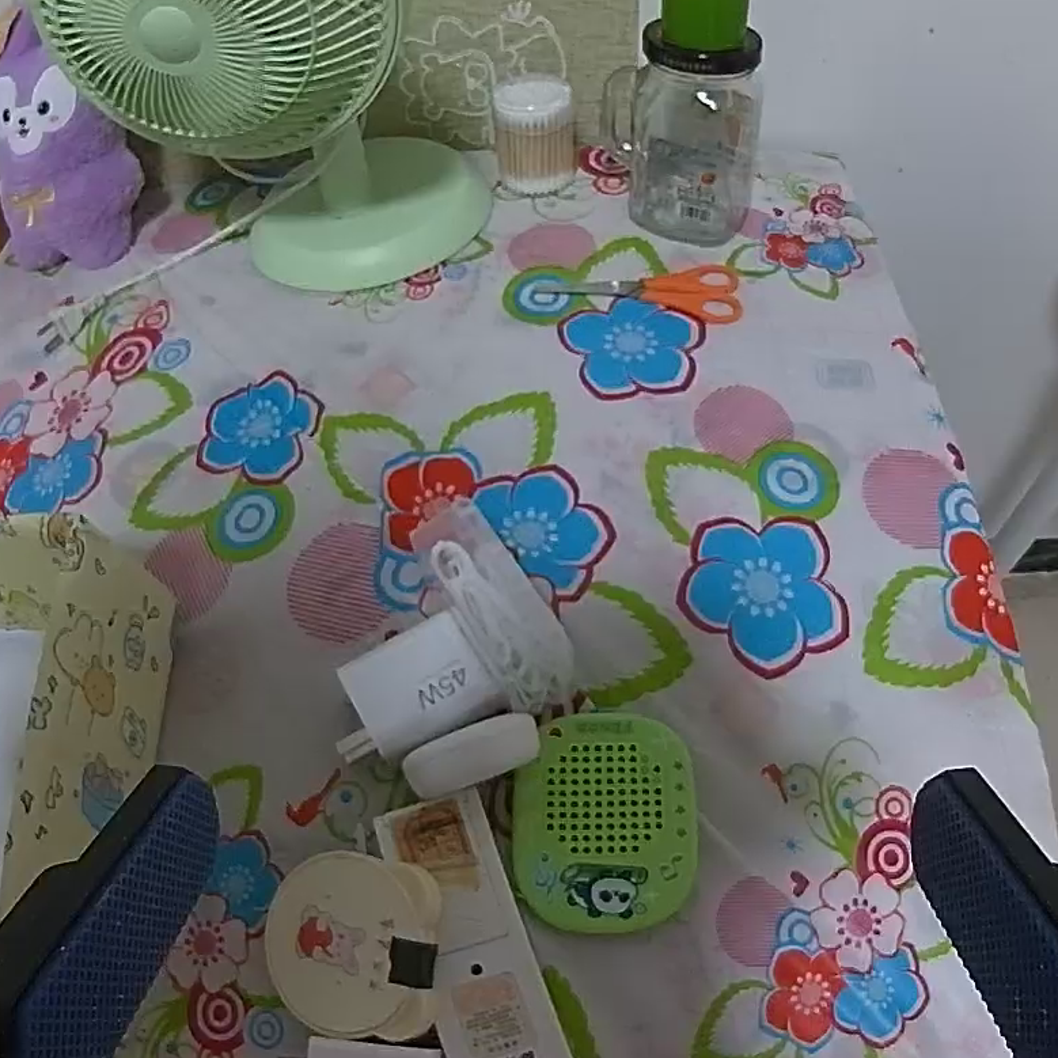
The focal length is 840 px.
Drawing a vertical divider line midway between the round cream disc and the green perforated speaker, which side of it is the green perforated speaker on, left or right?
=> right
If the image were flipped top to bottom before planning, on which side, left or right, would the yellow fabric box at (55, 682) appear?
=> left
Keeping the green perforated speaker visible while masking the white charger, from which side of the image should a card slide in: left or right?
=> left
